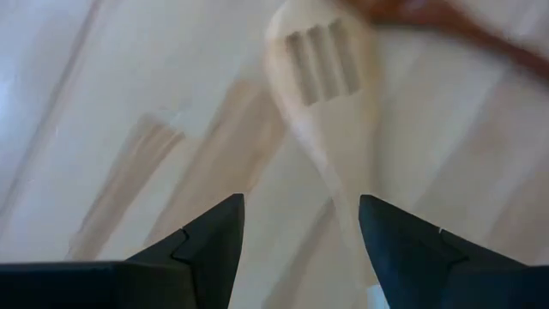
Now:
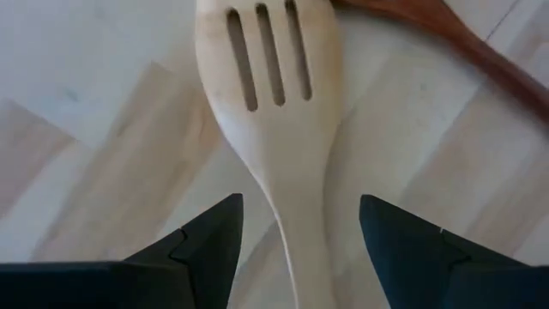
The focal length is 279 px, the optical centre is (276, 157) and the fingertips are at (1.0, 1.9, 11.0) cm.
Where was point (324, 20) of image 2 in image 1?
[359, 34]
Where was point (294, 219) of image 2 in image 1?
[347, 193]
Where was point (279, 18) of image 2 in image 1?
[325, 36]
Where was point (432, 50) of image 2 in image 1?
[453, 45]
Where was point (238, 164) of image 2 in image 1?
[300, 149]
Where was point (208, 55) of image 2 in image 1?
[274, 70]
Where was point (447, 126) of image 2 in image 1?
[474, 110]
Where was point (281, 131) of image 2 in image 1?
[331, 121]
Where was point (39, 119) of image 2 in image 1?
[161, 123]
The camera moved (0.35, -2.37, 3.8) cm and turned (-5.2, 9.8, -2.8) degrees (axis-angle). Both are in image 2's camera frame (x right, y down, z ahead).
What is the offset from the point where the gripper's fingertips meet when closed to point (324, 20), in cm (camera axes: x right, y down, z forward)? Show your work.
Match in image 1: (359, 34)
Lens distortion: small
Corrected for the turn = (359, 34) rotated by (5.2, -9.8, 2.8) degrees = (318, 11)
Disparity in y = 11 - 20 = -9 px, too small to triangulate
Depth ≈ 11.9 cm
Right of the camera = (x - centre x) · depth / focal length = (324 - 276) · 11.9 / 279 = 2.0 cm
Down from the camera = (y - centre y) · depth / focal length = (20 - 157) · 11.9 / 279 = -5.8 cm
Offset = (right, down, depth) - fingertips = (2.0, -5.8, 11.9) - (1.0, 1.9, 11.0) = (1.0, -7.7, 0.9) cm
Would the fingertips close on that exact spot? no
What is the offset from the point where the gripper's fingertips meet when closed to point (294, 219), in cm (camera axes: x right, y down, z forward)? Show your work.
Match in image 1: (347, 193)
Lens distortion: small
Corrected for the turn = (347, 193) rotated by (5.2, -9.8, 2.8) degrees = (296, 169)
Disparity in y = 169 - 219 = -50 px
Pixels from centre = 169 - 157 = 12 px
Depth = (focal length · move down - pixels from centre · move ahead) / disparity = (279 · (-2.37) - 12 · 3.8) / (-50) = (-661.23 - 45.6) / (-50) = -706.83 / (-50) = 14.1 cm
Right of the camera = (x - centre x) · depth / focal length = (294 - 276) · 14.1 / 279 = 0.9 cm
Down from the camera = (y - centre y) · depth / focal length = (219 - 157) · 14.1 / 279 = 3.1 cm
Offset = (right, down, depth) - fingertips = (0.9, 3.1, 14.1) - (1.0, 1.9, 11.0) = (-0.1, 1.2, 3.1) cm
Would the fingertips close on that exact spot? no
